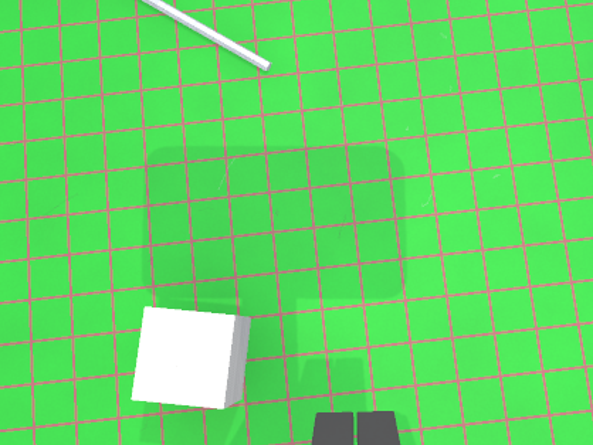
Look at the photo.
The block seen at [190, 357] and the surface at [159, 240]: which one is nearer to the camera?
The block seen at [190, 357]
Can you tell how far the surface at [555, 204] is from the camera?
Approx. 20.6cm
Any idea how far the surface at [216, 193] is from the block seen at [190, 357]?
Approx. 6.1cm
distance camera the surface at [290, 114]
Approx. 22.2cm
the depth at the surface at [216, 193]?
Approx. 22.0cm
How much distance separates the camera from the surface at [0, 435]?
Approx. 21.2cm
